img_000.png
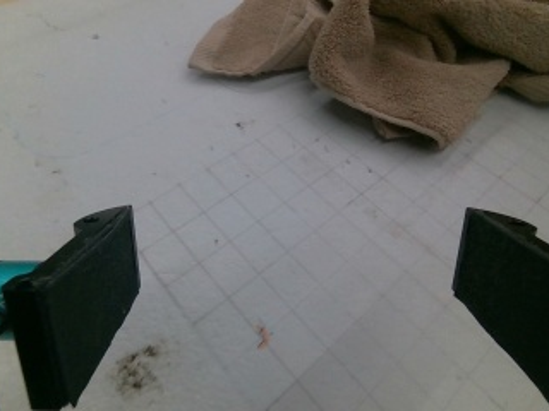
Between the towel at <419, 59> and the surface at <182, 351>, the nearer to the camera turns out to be the surface at <182, 351>.
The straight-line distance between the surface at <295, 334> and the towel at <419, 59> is 189mm.
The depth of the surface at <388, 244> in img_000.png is 201mm.
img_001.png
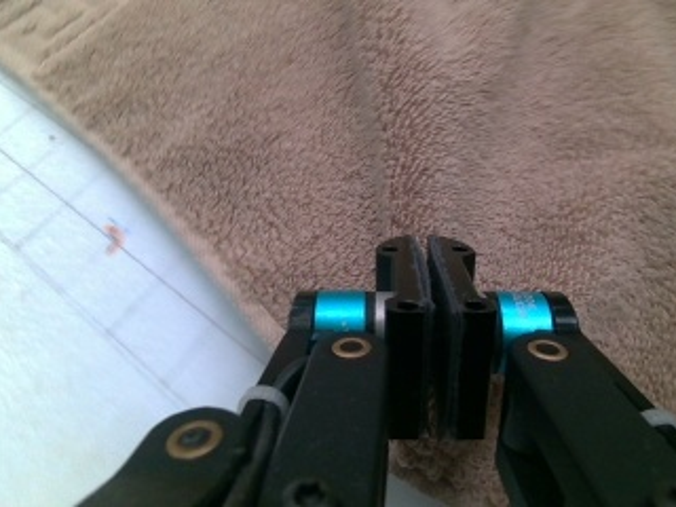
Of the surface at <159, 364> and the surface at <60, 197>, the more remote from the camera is the surface at <60, 197>.
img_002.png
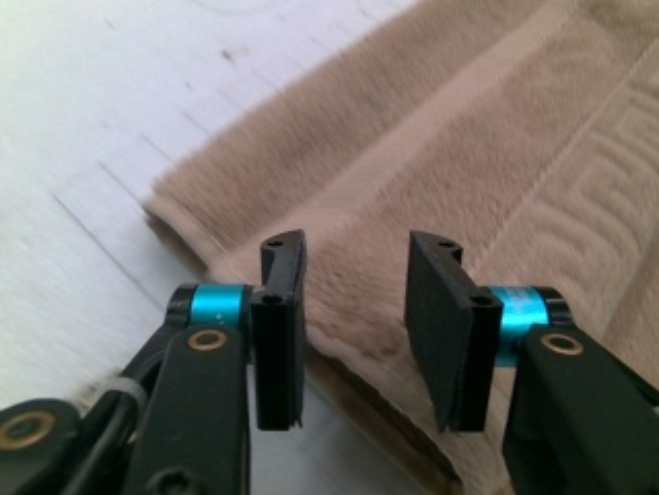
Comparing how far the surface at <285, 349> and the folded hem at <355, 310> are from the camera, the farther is the folded hem at <355, 310>.
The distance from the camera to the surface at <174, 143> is 169mm.
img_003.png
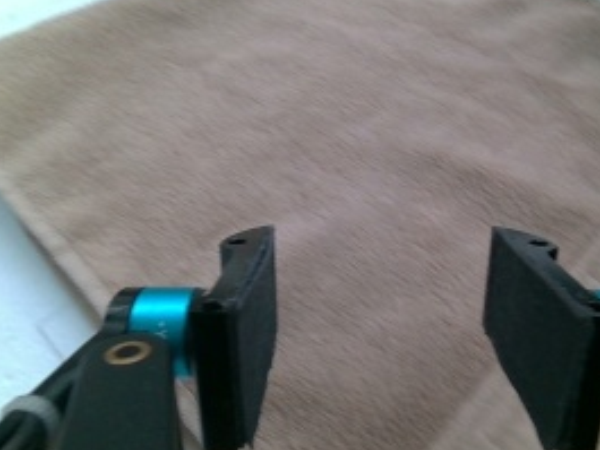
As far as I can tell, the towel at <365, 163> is 226mm from the camera.
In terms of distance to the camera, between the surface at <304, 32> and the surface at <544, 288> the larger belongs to the surface at <304, 32>.
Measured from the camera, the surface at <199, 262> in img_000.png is 184mm away.
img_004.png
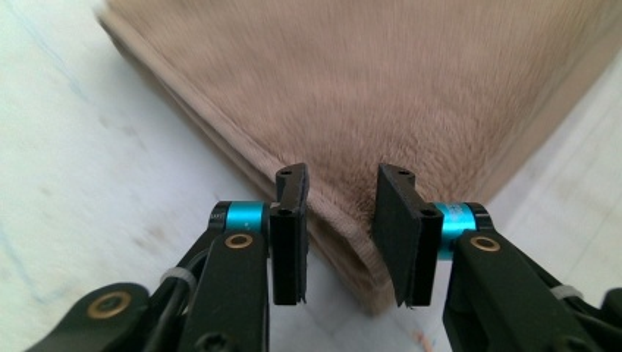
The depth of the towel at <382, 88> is 152mm.
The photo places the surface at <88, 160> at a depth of 139mm.
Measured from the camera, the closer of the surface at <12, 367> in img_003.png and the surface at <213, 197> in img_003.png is the surface at <12, 367> in img_003.png.
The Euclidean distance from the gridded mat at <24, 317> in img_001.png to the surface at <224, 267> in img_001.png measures 59mm.
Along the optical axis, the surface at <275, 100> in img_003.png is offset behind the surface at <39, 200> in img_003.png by 41mm.
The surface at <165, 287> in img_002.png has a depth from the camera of 137mm.
